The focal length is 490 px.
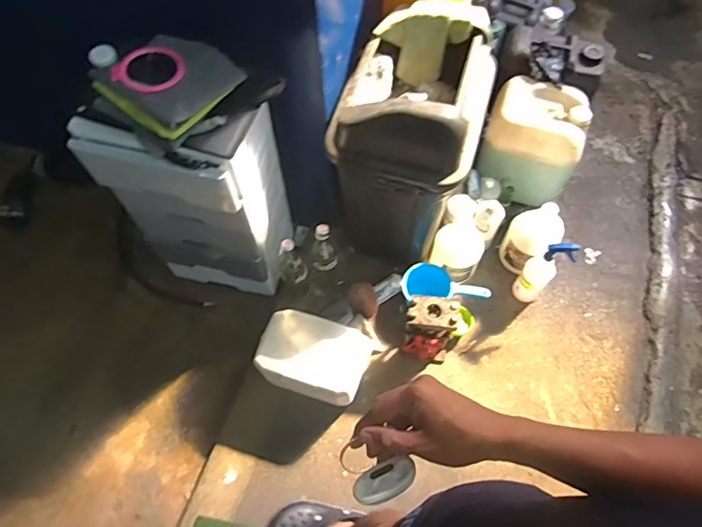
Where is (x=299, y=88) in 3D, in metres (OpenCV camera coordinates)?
(-0.120, -0.414, 1.196)

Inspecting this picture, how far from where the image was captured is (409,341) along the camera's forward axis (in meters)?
1.52

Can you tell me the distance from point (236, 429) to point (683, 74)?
2211mm

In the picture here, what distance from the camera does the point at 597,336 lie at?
151.3cm

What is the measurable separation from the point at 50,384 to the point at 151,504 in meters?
0.52

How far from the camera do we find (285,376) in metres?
1.29

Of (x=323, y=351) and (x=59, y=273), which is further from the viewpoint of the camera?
(x=59, y=273)

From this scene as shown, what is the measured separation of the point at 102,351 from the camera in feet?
5.25

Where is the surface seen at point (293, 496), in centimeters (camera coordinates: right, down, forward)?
(-15.4, 63.2, 132.5)

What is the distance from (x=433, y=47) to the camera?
127.3cm

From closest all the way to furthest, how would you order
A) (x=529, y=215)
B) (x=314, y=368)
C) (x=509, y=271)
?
1. (x=314, y=368)
2. (x=529, y=215)
3. (x=509, y=271)

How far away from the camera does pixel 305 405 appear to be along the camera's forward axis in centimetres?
142.5

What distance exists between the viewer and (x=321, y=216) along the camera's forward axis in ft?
5.36

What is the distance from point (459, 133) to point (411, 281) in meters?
0.54

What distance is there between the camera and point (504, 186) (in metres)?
1.62

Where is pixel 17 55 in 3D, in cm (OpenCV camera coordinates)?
(-103.6, -64.5, 161.0)

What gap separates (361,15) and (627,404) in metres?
1.30

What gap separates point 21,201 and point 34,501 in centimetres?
102.6

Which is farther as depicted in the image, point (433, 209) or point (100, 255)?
point (100, 255)

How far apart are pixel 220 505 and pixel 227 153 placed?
90.9cm

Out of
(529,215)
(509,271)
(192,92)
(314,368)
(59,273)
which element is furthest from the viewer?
(59,273)

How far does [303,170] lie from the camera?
4.737 ft
